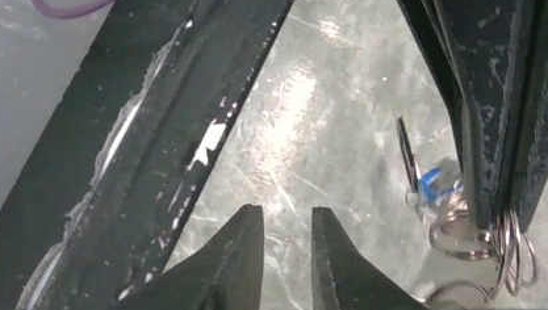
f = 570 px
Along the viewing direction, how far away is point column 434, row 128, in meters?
0.36m
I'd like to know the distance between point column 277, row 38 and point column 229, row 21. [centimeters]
4cm
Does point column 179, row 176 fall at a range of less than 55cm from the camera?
yes
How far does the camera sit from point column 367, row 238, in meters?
0.35m
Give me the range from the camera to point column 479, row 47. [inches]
4in
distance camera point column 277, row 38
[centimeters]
40cm
